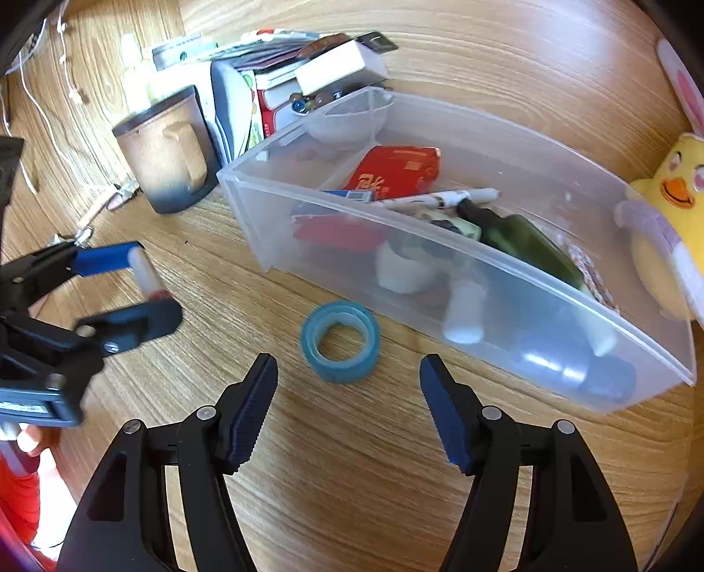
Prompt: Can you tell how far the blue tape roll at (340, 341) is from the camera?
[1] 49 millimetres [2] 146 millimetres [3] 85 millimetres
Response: 2

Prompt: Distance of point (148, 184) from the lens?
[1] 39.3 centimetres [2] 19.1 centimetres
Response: 2

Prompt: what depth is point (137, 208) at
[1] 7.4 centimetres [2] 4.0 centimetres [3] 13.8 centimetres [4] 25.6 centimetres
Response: 4

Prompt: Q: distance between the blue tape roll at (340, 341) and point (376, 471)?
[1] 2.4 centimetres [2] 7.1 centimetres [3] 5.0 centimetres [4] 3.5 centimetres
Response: 2

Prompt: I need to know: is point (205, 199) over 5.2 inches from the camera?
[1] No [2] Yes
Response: 2

